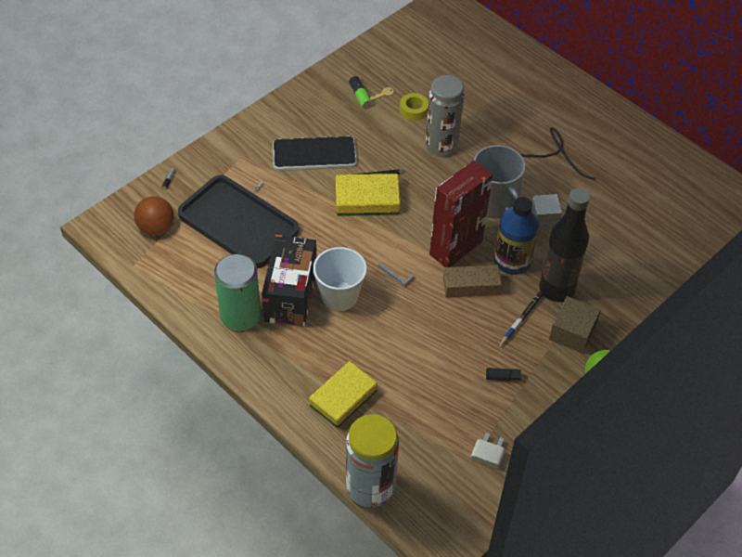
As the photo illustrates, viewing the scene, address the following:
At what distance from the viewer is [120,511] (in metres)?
2.652

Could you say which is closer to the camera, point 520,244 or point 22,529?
point 520,244

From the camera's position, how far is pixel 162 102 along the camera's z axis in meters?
3.429

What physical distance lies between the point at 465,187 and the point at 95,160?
1692 mm

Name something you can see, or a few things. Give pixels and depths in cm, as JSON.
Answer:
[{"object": "pencil", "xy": [522, 317], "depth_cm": 192.4}, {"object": "bottle", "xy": [566, 250], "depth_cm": 184.8}]

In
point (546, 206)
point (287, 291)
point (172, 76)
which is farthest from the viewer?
point (172, 76)

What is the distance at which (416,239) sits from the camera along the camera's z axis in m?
2.029

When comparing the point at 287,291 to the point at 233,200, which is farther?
the point at 233,200

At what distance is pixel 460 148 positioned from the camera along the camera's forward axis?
7.082 feet

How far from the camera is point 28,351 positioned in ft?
9.526

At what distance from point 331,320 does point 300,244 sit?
0.132 meters

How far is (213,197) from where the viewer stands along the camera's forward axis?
2071 millimetres

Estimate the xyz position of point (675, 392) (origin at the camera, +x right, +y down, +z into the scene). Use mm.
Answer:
(405, 151, 1583)

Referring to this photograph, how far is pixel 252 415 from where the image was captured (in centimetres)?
183.6

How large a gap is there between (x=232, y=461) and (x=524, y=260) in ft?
3.483

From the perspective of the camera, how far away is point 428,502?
5.680 ft

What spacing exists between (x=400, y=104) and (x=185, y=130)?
130.4 centimetres

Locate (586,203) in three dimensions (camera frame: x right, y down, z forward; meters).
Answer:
(0.324, -0.112, 1.787)
